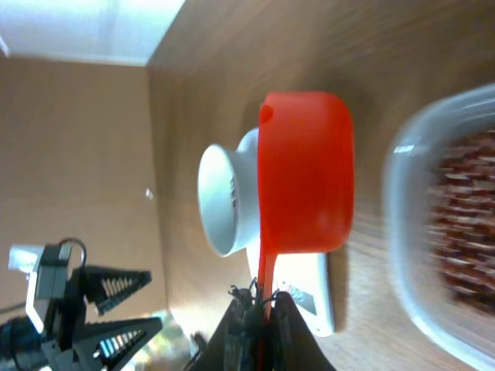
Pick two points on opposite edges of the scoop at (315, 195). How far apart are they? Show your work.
Real span: about 2.7 cm
Opposite edges: (259, 195), (353, 195)
Apparent span = 353 - 259 = 94 px
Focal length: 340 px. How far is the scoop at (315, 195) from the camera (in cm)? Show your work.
Depth = focal length * real span / apparent span = 340 * 2.7 / 94 = 9.8 cm
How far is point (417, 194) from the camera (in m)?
0.179
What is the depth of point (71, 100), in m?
0.980
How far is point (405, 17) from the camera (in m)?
0.239
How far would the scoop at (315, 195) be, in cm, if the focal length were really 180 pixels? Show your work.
Depth = focal length * real span / apparent span = 180 * 2.7 / 94 = 5.2 cm
